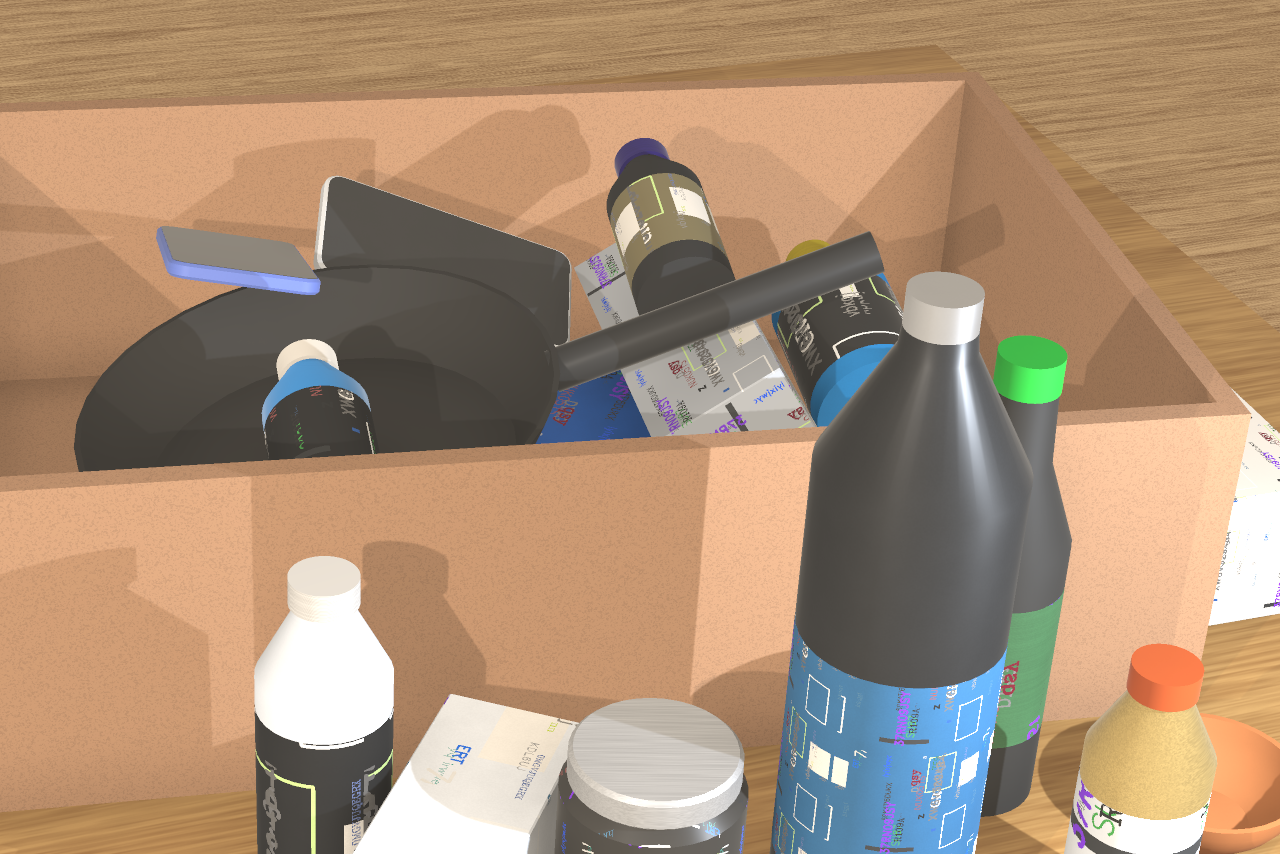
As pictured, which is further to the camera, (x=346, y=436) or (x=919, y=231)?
(x=919, y=231)

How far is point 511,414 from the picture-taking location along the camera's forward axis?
1.342 metres

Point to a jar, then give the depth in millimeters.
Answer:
(652,782), 1085 millimeters

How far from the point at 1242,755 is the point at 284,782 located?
458 mm

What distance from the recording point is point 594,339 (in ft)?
4.304

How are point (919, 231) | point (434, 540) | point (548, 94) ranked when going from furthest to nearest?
point (919, 231) → point (548, 94) → point (434, 540)

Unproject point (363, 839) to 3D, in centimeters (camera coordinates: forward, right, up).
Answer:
(108.9, -11.3, -16.9)

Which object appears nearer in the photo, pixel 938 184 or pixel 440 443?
pixel 440 443

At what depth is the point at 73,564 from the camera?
3.738 ft

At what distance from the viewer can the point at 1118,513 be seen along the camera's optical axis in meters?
1.246

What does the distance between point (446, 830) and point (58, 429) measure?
482 millimetres

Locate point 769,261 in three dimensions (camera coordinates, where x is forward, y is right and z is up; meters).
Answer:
(1.589, 0.077, 0.099)

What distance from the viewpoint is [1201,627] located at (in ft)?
4.243

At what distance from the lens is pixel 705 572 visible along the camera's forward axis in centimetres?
121.3

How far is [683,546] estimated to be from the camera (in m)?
1.203

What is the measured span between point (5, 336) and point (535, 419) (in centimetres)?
37.6

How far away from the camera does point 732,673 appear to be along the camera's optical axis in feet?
4.089

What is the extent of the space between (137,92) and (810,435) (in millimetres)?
2690
